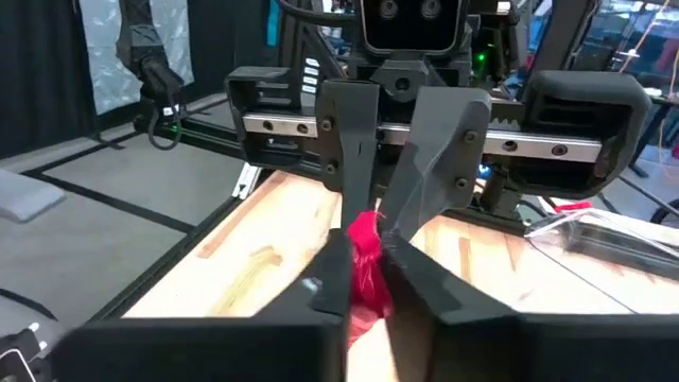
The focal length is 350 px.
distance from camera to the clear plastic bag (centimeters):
49.4
